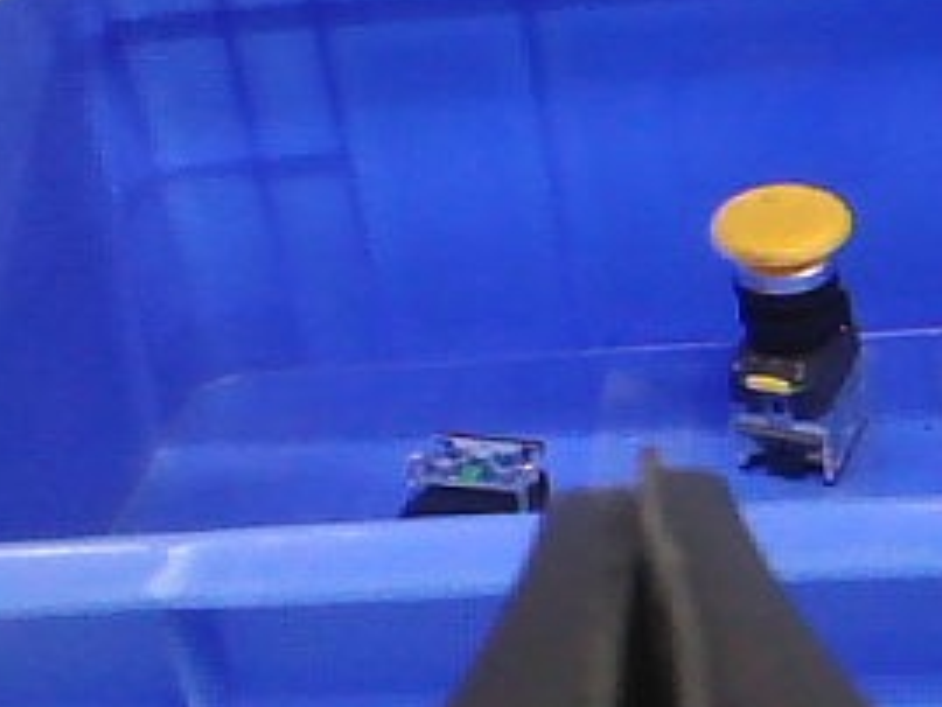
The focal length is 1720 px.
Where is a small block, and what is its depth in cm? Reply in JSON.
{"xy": [471, 467], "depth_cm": 46.9}
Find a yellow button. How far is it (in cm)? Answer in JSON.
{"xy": [782, 236], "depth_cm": 46.6}
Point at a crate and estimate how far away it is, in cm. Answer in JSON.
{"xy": [26, 572], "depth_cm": 22.7}
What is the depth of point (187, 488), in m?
0.523
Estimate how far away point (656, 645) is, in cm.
9.2
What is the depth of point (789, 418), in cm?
48.3
